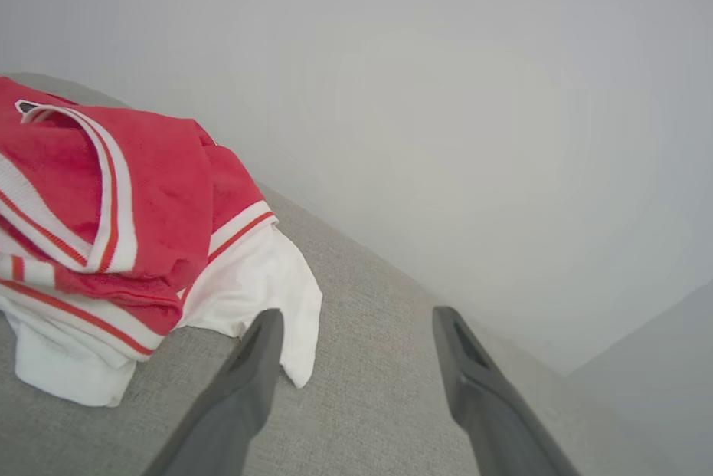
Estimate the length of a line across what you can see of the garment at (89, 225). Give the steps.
Real size ≈ 14.8 cm
Endpoints: (51, 393), (117, 109)
Apparent size = √((117 - 51)² + (393 - 109)²) = 292 px
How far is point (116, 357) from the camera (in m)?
0.173
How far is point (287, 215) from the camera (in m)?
0.388
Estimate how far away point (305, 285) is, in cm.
27.6
